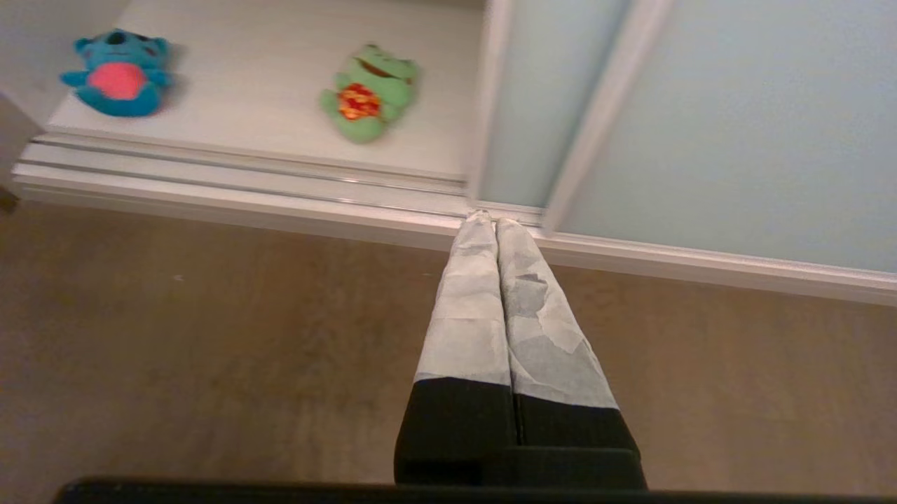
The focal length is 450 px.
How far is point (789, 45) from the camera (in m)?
0.413
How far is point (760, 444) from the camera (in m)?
0.700
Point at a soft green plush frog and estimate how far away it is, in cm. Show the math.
Location: (372, 96)
Opposite edges: (339, 130), (398, 59)
Span in the image = √((398 − 339)² + (130 − 59)²) = 92 px
Actual span ≈ 16.2 cm
Distance = focal length × actual span / span in the image = 450 × 16.2 / 92 = 79.2 cm
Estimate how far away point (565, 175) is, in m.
0.609
